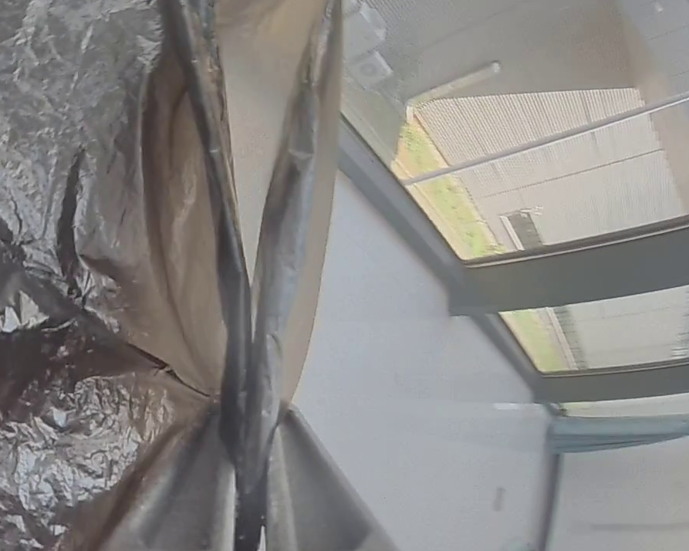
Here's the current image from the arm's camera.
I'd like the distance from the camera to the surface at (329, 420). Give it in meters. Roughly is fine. I'd estimate 0.84 m.
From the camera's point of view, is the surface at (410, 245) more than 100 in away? No.
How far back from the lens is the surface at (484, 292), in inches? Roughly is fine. That's 51 in.
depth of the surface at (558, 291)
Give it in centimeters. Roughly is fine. 117 cm or so.
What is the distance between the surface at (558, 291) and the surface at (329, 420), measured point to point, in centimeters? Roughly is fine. roughly 77 cm
